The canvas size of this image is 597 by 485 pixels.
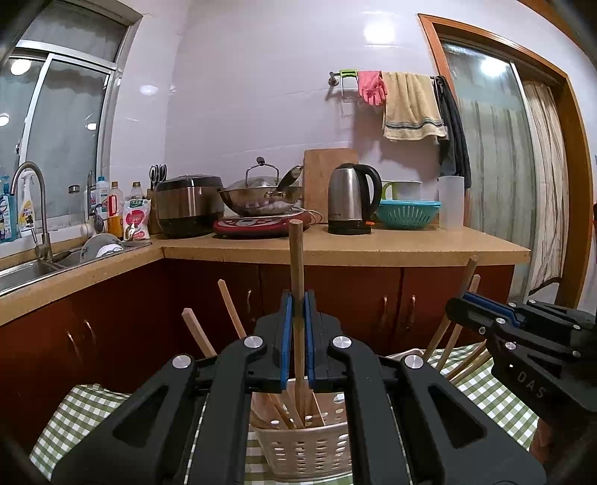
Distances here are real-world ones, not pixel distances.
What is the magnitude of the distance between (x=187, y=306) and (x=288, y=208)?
49.7cm

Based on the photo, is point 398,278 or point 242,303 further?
point 242,303

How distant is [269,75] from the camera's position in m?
1.02

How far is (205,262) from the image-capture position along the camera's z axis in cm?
63.9

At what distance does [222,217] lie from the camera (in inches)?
36.52

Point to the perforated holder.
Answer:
(306, 450)

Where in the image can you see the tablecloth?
(86,410)

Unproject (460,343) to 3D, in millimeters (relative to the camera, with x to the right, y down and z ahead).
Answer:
(463, 292, 491)

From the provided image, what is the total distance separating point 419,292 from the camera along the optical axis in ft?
1.66

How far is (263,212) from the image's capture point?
779mm

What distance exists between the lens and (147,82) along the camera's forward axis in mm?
980

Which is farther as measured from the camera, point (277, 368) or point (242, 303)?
point (242, 303)

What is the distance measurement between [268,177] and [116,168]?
3.070ft

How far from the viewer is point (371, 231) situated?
786 millimetres

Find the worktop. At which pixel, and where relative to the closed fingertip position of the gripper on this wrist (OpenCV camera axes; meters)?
[373, 246], offset (0.184, -0.021, 0.414)

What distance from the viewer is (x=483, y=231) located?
43.89 inches

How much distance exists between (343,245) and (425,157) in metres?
0.72

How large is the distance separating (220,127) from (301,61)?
0.59m

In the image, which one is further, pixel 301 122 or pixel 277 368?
pixel 301 122

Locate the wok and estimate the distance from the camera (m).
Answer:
(261,194), 0.739 m

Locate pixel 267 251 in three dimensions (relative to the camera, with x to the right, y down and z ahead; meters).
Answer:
(-0.079, 0.026, 0.573)

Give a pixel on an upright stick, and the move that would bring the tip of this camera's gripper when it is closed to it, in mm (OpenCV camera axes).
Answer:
[297,261], offset (0, -25, -25)
